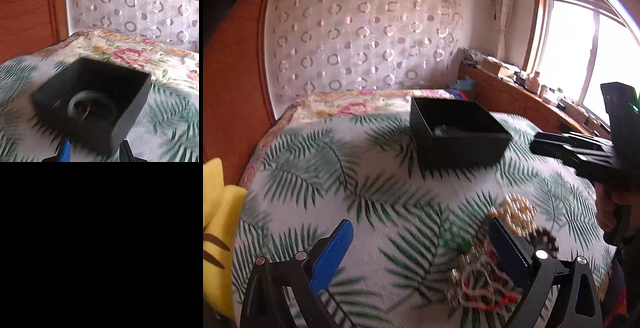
### Using depth, how far is the spot at pixel 86,25 from the floral quilt located at 136,54?
a: 3.53 metres
b: 1.34 metres
c: 2.17 metres
d: 5.74 metres
b

### How far into the scene is the floral quilt located at 136,54, counting from the camera?
a: 0.53 metres
b: 1.14 metres
b

### What's the range from the camera to the spot at pixel 86,25?
a: 0.48 metres
b: 0.22 metres
c: 2.26 metres
d: 1.04 metres
c

### Where along the depth axis is the spot at pixel 146,120, counting from the camera?
a: 0.24 metres
b: 0.12 metres
a

